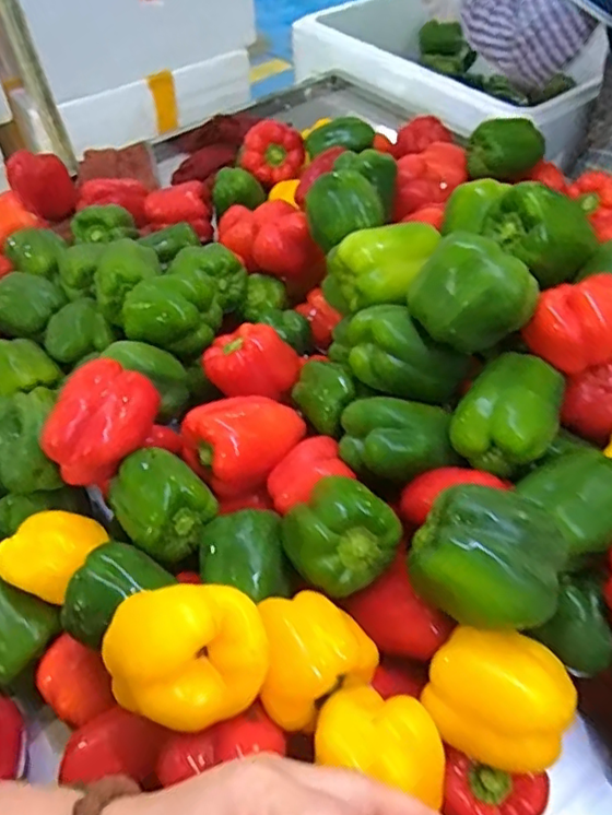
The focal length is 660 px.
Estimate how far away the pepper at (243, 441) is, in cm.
55.7
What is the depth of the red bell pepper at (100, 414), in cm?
54.3
